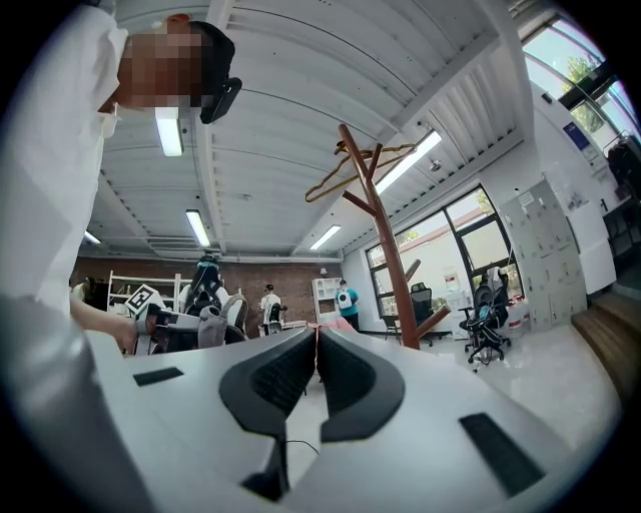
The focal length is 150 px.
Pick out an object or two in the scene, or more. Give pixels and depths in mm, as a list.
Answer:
- bare stand [388,235]: 333 mm

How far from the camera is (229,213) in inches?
103.45

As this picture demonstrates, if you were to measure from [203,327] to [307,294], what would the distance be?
468.5cm

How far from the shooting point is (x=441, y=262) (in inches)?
112.46

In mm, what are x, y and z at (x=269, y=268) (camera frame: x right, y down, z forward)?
(-1546, 405, 4536)

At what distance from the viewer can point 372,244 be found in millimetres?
4580

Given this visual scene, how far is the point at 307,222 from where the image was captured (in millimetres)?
3453

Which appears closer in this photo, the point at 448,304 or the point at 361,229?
the point at 448,304

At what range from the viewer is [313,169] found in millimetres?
2044

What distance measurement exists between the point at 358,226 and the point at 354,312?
224.2cm

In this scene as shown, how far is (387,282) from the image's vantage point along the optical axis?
167.27 inches

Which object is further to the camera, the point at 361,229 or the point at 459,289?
the point at 361,229

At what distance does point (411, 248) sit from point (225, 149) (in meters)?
4.25

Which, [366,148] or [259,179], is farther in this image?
[259,179]

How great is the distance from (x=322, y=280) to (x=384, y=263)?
203.3 cm

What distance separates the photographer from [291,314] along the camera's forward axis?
14.170 ft

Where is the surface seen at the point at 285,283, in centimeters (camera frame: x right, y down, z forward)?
(-105.5, 87.5, 459.1)

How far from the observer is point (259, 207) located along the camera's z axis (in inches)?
104.29
